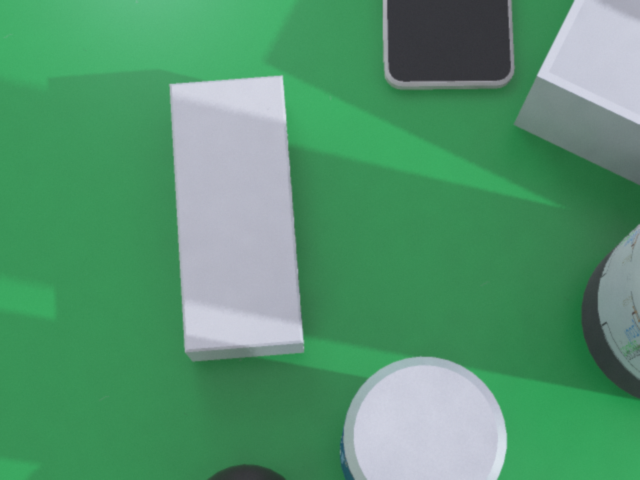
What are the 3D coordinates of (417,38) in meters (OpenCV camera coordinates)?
(0.051, -0.106, 0.666)

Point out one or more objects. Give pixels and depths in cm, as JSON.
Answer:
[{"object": "block", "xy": [235, 219], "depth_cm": 61.5}]

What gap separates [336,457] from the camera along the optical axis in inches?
24.72

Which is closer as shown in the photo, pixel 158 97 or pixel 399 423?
pixel 399 423

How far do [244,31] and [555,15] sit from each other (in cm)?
16.6

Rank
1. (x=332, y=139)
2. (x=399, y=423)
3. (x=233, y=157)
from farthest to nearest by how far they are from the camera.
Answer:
(x=332, y=139) → (x=233, y=157) → (x=399, y=423)

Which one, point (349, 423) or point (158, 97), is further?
point (158, 97)

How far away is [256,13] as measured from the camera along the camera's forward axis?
2.225 feet

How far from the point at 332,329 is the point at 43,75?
0.670 feet

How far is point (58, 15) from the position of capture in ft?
2.225

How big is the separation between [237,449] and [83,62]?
0.721 feet

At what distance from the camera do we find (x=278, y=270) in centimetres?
60.9

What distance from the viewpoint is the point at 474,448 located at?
50.8 cm

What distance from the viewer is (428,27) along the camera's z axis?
66.7cm

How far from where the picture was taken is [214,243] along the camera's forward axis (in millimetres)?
612

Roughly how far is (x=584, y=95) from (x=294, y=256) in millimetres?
156

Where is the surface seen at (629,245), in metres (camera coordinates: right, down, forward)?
(0.136, 0.002, 0.557)

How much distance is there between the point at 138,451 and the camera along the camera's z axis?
2.063 feet
